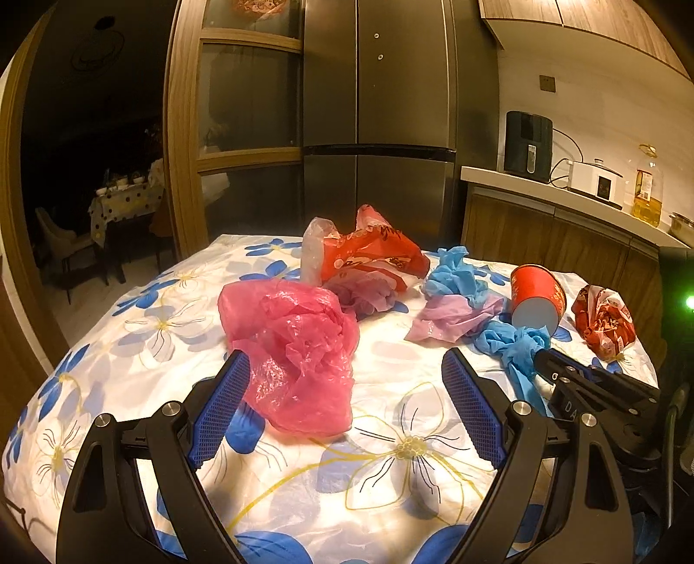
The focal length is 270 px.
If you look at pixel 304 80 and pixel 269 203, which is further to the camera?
pixel 269 203

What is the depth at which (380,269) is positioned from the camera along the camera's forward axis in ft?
0.886

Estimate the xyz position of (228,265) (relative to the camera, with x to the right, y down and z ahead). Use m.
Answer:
(-0.174, -0.028, 0.375)

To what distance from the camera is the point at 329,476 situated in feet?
0.404

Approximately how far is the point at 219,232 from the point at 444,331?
1132 mm

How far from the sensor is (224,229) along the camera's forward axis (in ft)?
3.679

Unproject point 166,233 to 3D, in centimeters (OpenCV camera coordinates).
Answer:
(-111.5, -31.3, 138.6)

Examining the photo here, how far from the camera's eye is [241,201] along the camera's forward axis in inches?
44.62

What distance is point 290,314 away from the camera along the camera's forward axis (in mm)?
163

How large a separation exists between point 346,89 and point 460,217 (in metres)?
0.657

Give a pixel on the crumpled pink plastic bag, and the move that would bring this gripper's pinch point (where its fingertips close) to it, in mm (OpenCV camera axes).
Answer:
(295, 347), offset (-29, 2, 19)

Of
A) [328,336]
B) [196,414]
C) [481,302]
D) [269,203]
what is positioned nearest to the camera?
[196,414]

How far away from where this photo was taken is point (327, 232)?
0.755 feet

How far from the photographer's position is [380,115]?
2.609 feet

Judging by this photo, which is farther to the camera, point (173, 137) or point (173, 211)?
point (173, 211)

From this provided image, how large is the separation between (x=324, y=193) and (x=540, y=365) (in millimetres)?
1092

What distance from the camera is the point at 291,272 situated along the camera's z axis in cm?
36.0

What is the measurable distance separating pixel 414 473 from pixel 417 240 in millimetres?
832
